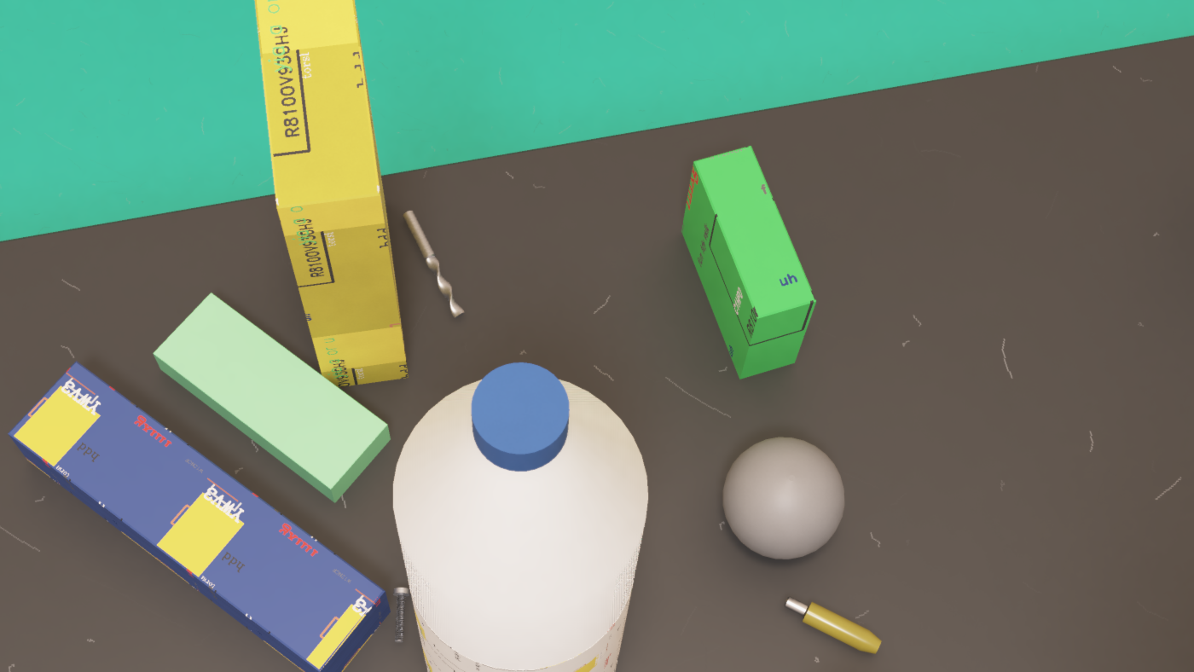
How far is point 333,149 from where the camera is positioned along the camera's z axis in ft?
2.35

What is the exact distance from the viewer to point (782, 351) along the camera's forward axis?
872 millimetres

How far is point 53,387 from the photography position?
83.4 cm

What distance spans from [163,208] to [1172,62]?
3.280 ft

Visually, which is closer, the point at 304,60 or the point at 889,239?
the point at 304,60

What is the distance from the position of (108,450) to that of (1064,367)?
1.532ft

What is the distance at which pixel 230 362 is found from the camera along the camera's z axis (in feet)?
2.82

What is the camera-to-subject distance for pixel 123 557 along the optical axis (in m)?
0.84

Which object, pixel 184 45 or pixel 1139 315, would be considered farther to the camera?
pixel 184 45

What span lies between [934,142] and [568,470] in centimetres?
44.8

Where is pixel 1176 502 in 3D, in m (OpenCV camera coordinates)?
(0.282, 0.081, 0.871)

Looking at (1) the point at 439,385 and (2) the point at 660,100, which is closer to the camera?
(1) the point at 439,385

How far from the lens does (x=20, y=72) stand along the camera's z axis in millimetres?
1722

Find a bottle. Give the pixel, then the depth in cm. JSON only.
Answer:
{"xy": [520, 525], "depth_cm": 57.2}

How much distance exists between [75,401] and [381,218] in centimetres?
20.3

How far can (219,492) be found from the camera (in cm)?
81.6

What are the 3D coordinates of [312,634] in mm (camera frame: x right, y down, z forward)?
(-126, 132, 791)

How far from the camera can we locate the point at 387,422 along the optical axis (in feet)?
2.86
